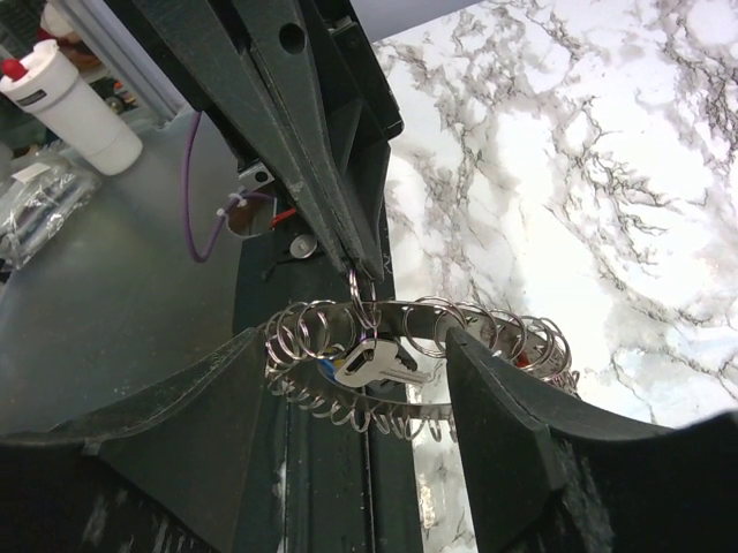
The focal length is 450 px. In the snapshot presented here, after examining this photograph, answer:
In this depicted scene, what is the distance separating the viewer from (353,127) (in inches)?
6.74

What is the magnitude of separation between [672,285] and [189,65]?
33.3 cm

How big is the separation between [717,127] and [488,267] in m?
0.225

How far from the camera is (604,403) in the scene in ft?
0.968

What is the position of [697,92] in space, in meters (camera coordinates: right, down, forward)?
(0.291, -0.167, 0.400)

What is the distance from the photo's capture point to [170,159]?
0.644m

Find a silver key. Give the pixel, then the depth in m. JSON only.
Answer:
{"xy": [386, 361], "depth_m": 0.169}

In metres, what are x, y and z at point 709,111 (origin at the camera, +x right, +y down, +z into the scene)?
(0.291, -0.145, 0.385)

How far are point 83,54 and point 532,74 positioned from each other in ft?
7.353

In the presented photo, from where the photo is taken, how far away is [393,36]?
2.035 feet

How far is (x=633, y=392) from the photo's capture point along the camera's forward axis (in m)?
0.292

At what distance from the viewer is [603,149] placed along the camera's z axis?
0.402 metres

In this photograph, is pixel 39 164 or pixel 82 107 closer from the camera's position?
pixel 82 107

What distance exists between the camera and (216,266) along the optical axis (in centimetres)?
49.1

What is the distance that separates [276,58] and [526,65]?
44.0cm

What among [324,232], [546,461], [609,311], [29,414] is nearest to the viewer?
[546,461]

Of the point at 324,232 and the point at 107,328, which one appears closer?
the point at 324,232

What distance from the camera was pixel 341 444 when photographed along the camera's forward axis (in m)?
0.341
